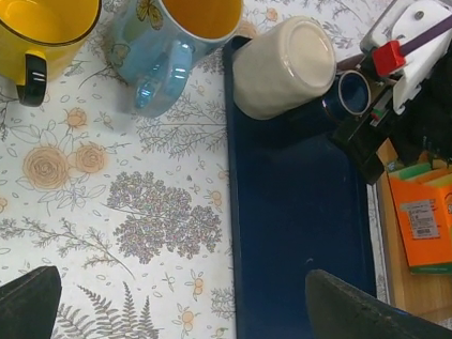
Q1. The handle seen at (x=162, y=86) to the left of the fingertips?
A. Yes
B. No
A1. A. Yes

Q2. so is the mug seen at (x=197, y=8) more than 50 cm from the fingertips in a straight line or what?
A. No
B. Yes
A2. A. No

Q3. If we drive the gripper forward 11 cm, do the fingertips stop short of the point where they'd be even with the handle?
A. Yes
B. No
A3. A. Yes

